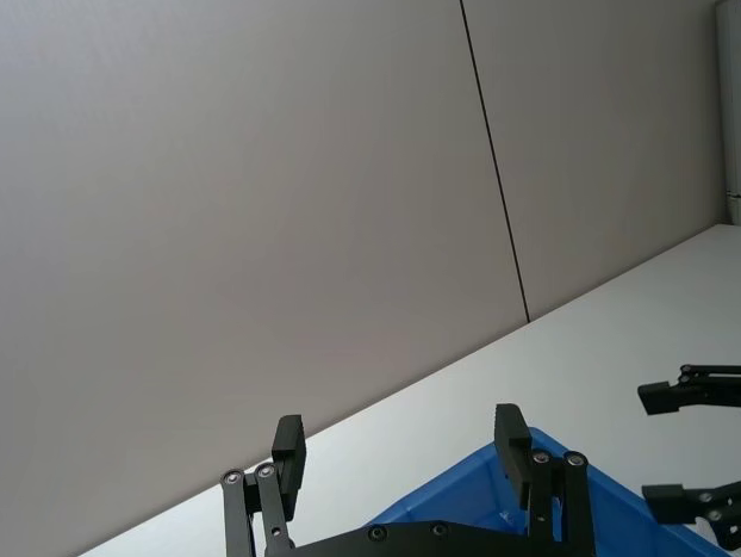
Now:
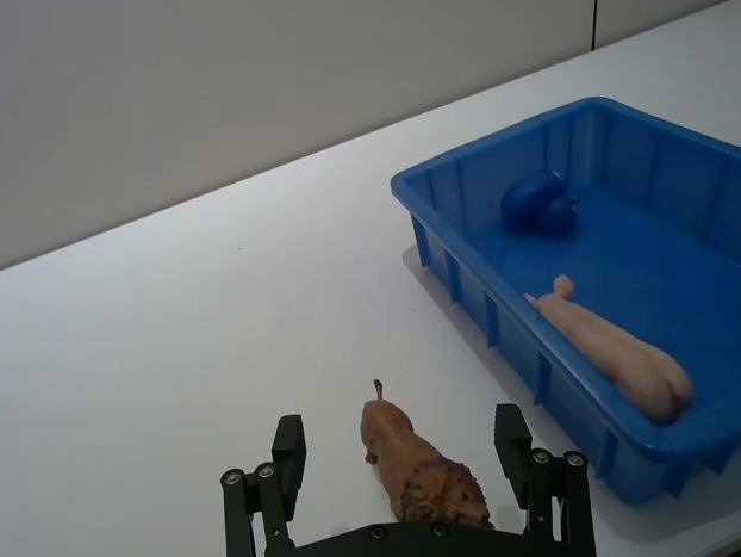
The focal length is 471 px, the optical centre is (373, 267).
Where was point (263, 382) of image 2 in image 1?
out of view
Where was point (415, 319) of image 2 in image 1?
out of view
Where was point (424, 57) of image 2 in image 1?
[379, 352]
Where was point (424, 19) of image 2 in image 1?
[375, 323]
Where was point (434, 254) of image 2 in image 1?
out of view
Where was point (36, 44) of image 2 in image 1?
[19, 401]
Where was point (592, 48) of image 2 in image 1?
[528, 320]
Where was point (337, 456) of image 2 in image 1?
out of view
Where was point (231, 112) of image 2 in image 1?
[200, 428]
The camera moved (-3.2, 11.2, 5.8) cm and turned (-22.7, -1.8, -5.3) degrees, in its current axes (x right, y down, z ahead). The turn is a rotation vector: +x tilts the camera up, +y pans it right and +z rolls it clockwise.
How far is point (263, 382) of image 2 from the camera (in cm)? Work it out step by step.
In image 1: out of view, so can't triangulate
Depth ~ 29.2 cm
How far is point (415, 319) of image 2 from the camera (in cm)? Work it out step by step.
In image 1: out of view, so can't triangulate
Depth ~ 30.7 cm
